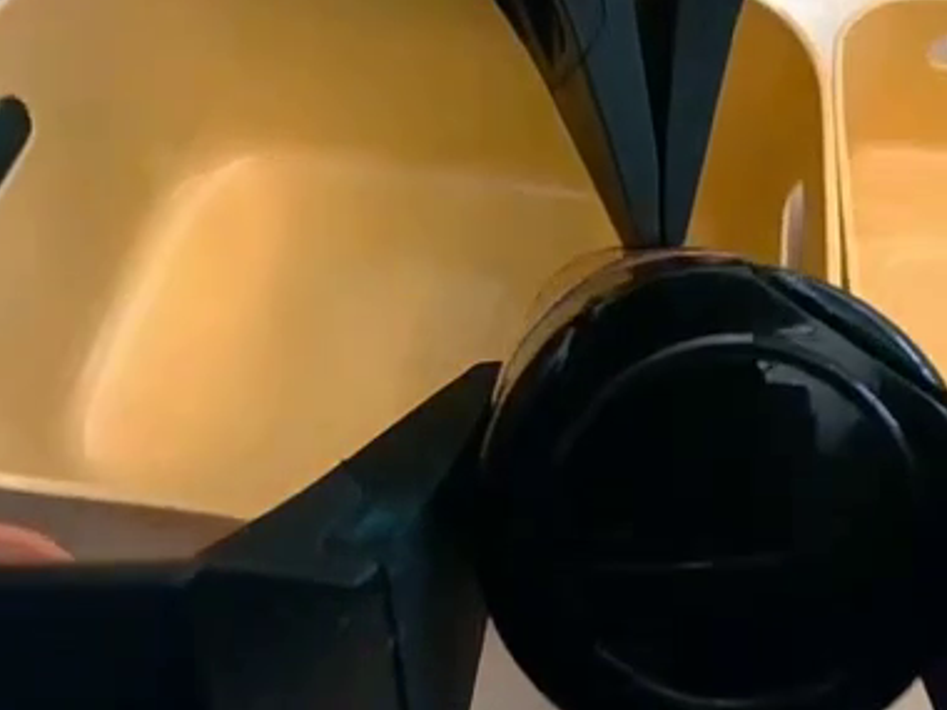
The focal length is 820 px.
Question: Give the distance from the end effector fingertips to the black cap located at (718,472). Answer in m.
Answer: Roughly 0.034 meters.

